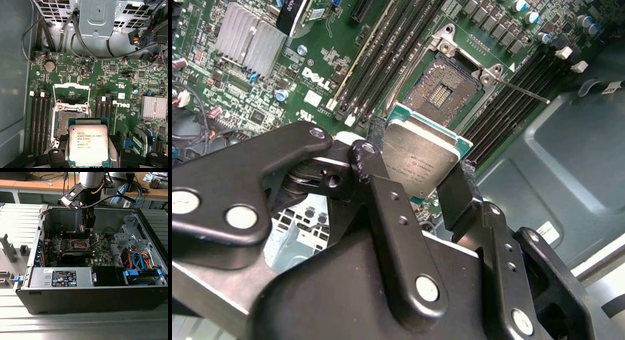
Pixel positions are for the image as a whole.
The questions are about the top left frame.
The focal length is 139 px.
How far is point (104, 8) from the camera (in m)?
0.190
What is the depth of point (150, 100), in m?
0.264
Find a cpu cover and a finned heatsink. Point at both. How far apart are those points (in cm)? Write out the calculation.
Cpu cover: pixel (71, 85), depth ≈ 27.4 cm
Finned heatsink: pixel (153, 106), depth ≈ 26.2 cm
Gap in the image plane ≈ 16.1 cm
Depth gap = 27.4 - 26.2 = 1.2 cm
Total distance = √(gap in the image plane² + depth gap²) = √(16.1² + 1.2²) = 16.1 cm
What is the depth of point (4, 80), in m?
0.193
